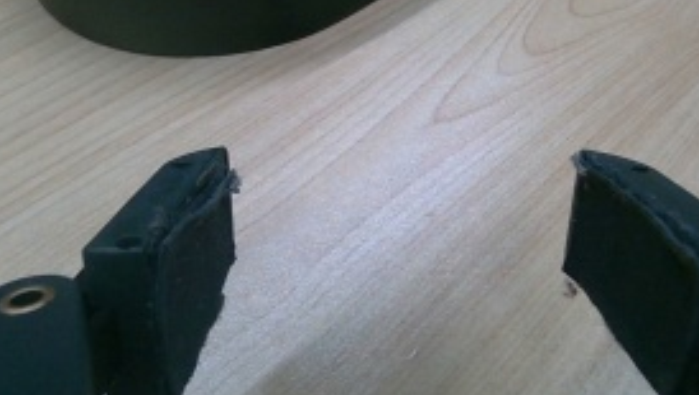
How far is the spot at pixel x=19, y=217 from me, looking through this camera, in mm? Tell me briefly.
144 mm or so.
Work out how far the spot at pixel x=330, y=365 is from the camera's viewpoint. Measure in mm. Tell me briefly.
Somewhere near 124 mm.
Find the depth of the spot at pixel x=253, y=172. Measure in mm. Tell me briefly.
Approximately 154 mm.
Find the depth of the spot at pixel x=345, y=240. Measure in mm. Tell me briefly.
Depth: 142 mm.
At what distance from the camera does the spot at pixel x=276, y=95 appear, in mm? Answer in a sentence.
It's about 171 mm away.
